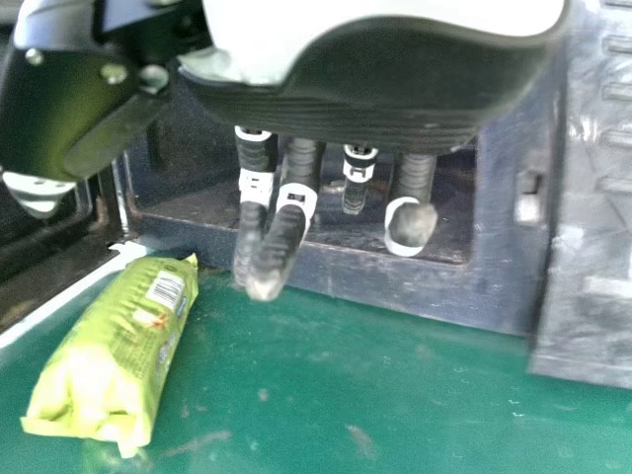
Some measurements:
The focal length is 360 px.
[request] What is the depth value of point (x=255, y=360)? A rough figure will do.
[reply] The distance from the camera to point (x=255, y=360) comes out to 19 cm.
[request] Tell me the distance from the viewpoint to point (x=45, y=421). A rough figure will do.
[reply] Looking through the camera, point (x=45, y=421) is about 10 cm away.
[request] Find the distance between point (x=196, y=340) and the camera. A rough figure will do.
[reply] The z-distance from the camera to point (x=196, y=340) is 21 cm.
[request] Out of point (x=241, y=333) and point (x=103, y=419), which one is the farther away?
[reply] Between point (x=241, y=333) and point (x=103, y=419), the greater distance from the camera belongs to point (x=241, y=333).
[request] Checking: how far is point (x=446, y=429) from my camera right now? A rough figure will do.
[reply] Point (x=446, y=429) is at a depth of 14 cm.
[request] I need to know if point (x=601, y=435) is closer than 6 cm to the camera. (yes/no)
[reply] No
[request] How far is point (x=255, y=360) from point (x=196, y=340)? A rough figure will do.
[reply] The distance of point (x=255, y=360) from point (x=196, y=340) is about 5 cm.
